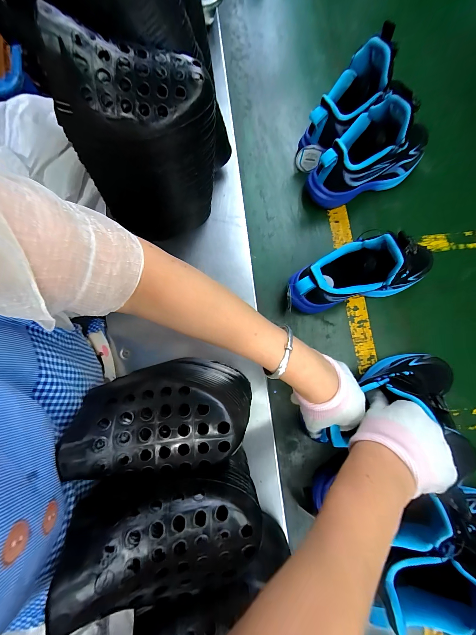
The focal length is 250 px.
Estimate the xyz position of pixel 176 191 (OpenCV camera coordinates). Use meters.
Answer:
(-0.082, -0.168, 0.335)

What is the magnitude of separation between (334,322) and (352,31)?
628 millimetres

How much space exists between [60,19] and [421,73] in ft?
1.97

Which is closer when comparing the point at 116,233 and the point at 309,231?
the point at 116,233

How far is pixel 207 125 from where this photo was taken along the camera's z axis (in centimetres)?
26.5

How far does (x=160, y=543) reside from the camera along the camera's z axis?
6.92 inches

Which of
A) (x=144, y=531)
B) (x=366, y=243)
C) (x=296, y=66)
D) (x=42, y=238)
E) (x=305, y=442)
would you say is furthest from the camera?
(x=296, y=66)

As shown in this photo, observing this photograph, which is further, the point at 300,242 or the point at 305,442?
the point at 300,242

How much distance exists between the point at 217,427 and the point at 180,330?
93 mm

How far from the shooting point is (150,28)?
24.6 cm

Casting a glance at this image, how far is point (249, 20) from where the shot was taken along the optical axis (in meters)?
0.53

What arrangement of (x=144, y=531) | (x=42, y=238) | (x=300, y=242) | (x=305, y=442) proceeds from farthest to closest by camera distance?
1. (x=300, y=242)
2. (x=305, y=442)
3. (x=144, y=531)
4. (x=42, y=238)

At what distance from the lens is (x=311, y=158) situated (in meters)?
0.45

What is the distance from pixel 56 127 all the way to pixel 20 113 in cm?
10.4

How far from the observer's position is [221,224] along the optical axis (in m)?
0.43

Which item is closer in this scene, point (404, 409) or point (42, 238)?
point (42, 238)

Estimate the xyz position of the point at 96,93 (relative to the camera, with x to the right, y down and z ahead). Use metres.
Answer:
(-0.130, -0.204, 0.229)

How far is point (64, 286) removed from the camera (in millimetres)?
175

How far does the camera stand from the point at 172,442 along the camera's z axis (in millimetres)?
207

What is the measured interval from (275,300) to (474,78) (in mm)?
561

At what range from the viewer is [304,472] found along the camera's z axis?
1.242 ft

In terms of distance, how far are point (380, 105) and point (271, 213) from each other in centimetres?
20.5

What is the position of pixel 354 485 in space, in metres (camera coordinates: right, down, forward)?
(0.097, 0.140, 0.208)
